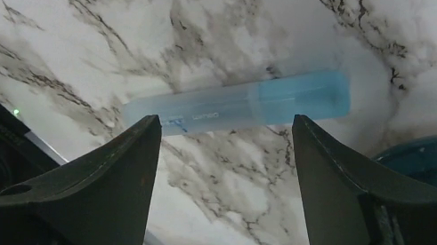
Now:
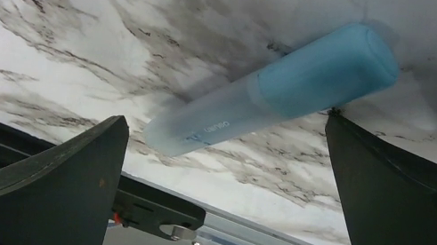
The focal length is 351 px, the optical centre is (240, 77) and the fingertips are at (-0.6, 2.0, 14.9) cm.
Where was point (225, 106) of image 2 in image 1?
[222, 100]
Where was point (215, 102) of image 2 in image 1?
[213, 96]
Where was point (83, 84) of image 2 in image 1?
[87, 48]
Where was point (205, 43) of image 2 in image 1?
[224, 50]
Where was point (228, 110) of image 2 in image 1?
[223, 104]
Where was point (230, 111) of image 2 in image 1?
[224, 105]
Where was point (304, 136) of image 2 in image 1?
[251, 149]
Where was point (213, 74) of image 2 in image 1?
[213, 76]
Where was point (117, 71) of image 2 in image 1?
[132, 48]
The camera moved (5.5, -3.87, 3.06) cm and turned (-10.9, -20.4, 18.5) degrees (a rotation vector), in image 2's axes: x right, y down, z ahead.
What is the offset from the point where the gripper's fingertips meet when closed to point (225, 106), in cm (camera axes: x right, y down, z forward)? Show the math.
In image 1: (222, 100)
Lens distortion: small
Without the rotation = (222, 100) rotated by (10.9, 20.4, -18.5) degrees = (346, 17)
Parallax in x = 346 − 225 = 121 px
Pixels from centre = 346 − 240 = 106 px
Depth = (focal length × move right − pixels from centre × move ahead) ÷ parallax = (351 × 5.5 − 106 × 3.06) ÷ 121 = (1930.5 − 324.36) ÷ 121 = 1606.14 ÷ 121 = 13.3 cm
Right of the camera = (x − centre x) × depth ÷ focal length = (225 − 240) × 13.3 ÷ 351 = -0.6 cm
Down from the camera = (y − centre y) × depth ÷ focal length = (106 − 77) × 13.3 ÷ 351 = 1.1 cm
Offset = (right, down, depth) − fingertips = (-0.6, 1.1, 13.3) − (-0.6, 2.0, 14.9) = (0.0, -0.9, -1.6) cm
Between the fingers? maybe
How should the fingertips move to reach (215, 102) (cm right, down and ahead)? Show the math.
In image 1: (213, 96)
Lens distortion: small
Without the rotation = (213, 96) rotated by (10.9, 20.4, -18.5) degrees = (336, 16)
Parallax in x = 336 − 215 = 121 px
Pixels from centre = 336 − 240 = 96 px
Depth = (focal length × move right − pixels from centre × move ahead) ÷ parallax = (351 × 5.5 − 96 × 3.06) ÷ 121 = (1930.5 − 293.76) ÷ 121 = 1636.74 ÷ 121 = 13.5 cm
Right of the camera = (x − centre x) × depth ÷ focal length = (215 − 240) × 13.5 ÷ 351 = -1.0 cm
Down from the camera = (y − centre y) × depth ÷ focal length = (102 − 77) × 13.5 ÷ 351 = 1.0 cm
Offset = (right, down, depth) − fingertips = (-1.0, 1.0, 13.5) − (-0.6, 2.0, 14.9) = (-0.4, -1.0, -1.4) cm
Between the fingers? maybe
